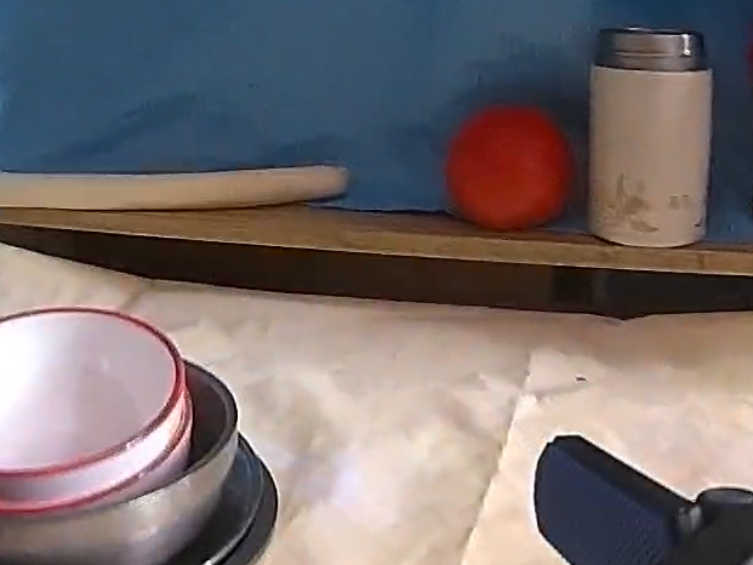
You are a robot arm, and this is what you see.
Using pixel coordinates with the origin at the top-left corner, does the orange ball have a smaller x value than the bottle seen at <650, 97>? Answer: yes
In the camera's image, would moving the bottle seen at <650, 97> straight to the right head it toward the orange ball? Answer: no
